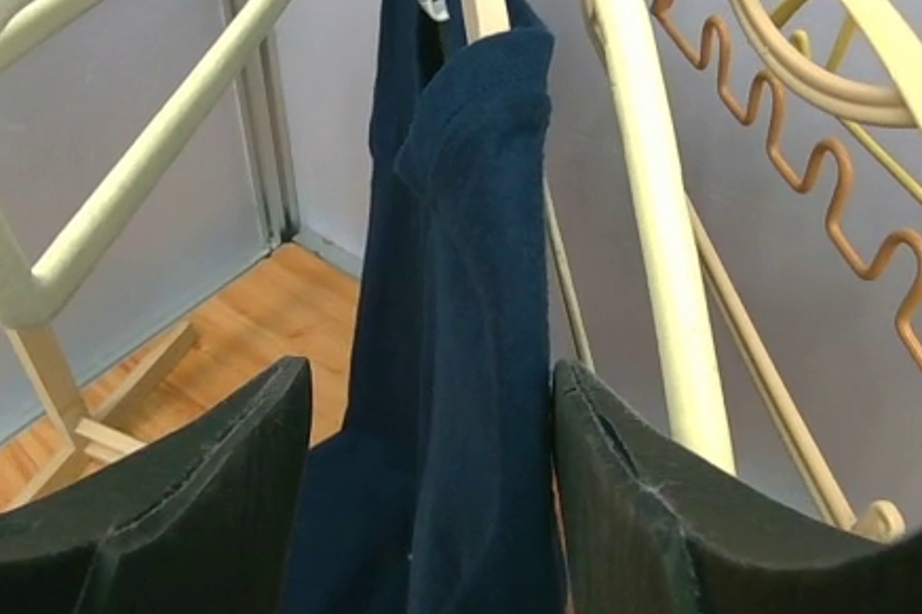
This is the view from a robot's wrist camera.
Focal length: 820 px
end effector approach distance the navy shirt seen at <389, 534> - 0.139 metres
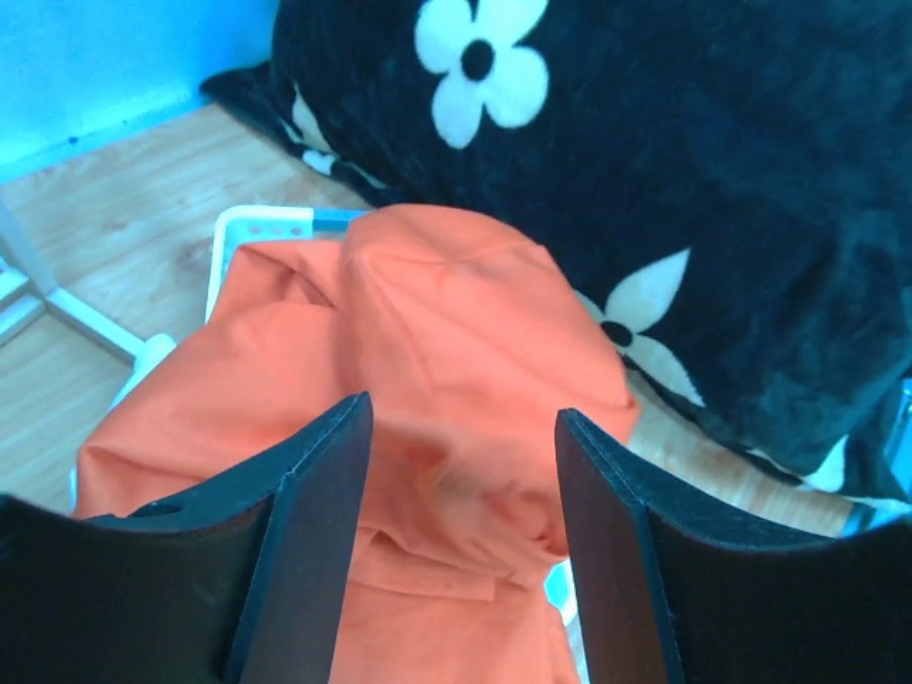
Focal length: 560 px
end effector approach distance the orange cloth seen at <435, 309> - 0.101 metres
